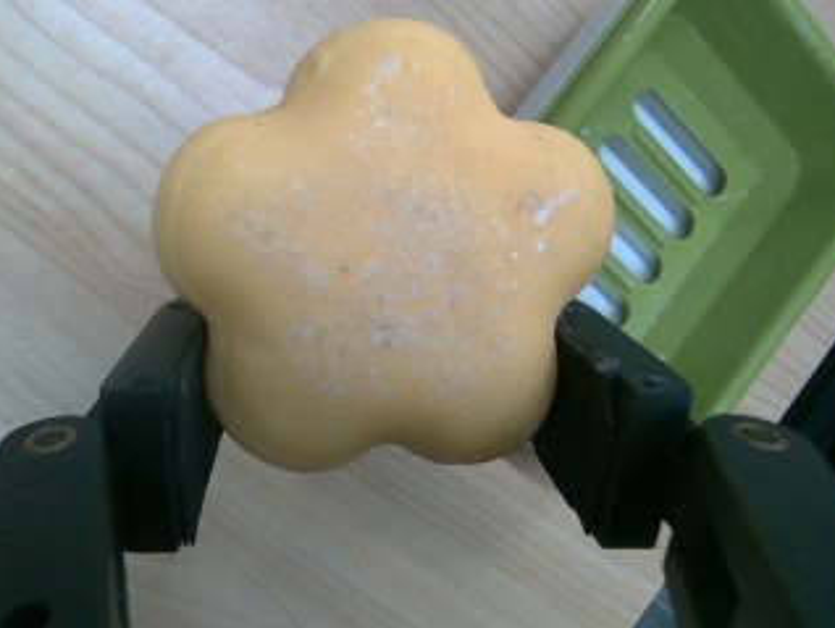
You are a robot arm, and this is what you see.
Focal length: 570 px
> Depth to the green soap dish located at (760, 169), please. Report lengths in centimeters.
18.0
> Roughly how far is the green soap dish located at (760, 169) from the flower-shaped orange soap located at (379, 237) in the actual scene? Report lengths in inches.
6.8
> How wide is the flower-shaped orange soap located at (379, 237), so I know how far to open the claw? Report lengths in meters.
0.060
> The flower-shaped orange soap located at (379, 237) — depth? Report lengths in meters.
0.070
